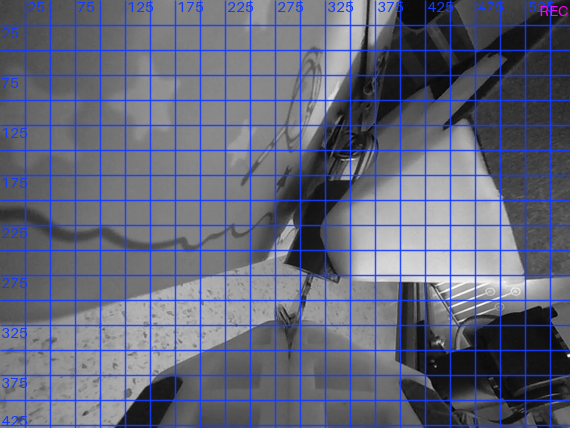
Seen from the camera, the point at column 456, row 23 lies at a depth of 0.563m.
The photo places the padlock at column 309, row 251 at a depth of 0.085m.
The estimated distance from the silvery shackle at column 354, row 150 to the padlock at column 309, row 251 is 0.035m.
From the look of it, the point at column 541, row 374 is 0.329m from the camera.
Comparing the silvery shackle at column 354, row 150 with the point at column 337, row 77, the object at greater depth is the silvery shackle at column 354, row 150.
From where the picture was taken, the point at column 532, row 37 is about 0.077m away.
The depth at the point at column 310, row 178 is 0.095m.
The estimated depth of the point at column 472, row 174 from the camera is 0.069m.
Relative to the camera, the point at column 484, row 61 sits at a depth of 0.091m.
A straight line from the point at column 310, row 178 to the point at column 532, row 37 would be 0.060m long.
